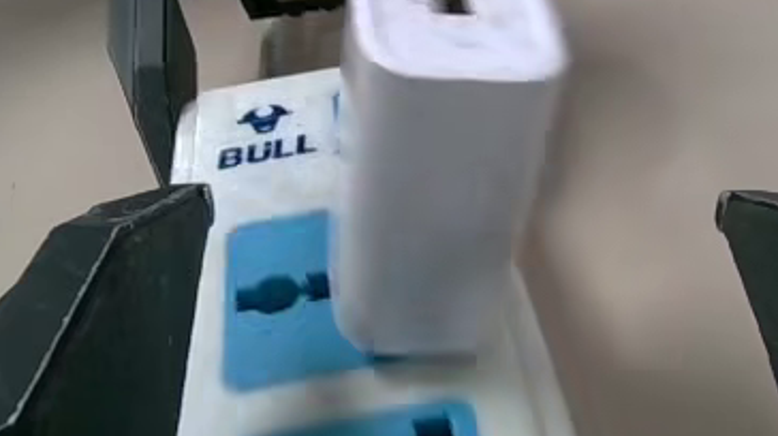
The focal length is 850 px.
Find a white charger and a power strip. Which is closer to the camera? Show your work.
White charger: at (449, 133), depth ~ 8.8 cm
Power strip: at (368, 419), depth ~ 11.3 cm
Depths: 8.8 < 11.3
Answer: white charger
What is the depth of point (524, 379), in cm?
11.7
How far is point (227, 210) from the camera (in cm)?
14.8
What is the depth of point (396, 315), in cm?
11.0
